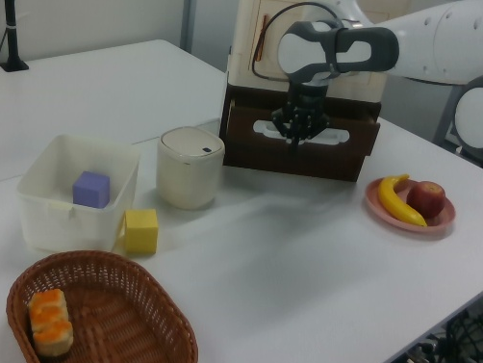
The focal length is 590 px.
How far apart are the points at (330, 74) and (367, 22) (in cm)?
10.9
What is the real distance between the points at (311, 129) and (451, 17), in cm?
50.1
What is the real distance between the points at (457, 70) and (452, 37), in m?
0.043
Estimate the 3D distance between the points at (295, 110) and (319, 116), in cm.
5.1
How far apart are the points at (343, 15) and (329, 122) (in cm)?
25.5
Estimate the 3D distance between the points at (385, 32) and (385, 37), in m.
0.009
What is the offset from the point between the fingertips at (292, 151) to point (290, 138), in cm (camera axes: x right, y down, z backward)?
-1.0, -2.7, 2.9
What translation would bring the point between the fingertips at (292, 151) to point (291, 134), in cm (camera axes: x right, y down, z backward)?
-1.0, -3.4, 4.1
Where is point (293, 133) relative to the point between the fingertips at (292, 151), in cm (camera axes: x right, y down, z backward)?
-0.5, -3.6, 4.3
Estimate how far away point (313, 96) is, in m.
1.135
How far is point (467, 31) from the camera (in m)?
0.717
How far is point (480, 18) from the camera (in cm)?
70.6
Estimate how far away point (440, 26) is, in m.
0.757
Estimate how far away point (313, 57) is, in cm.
93.0
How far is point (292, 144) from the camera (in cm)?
123.7
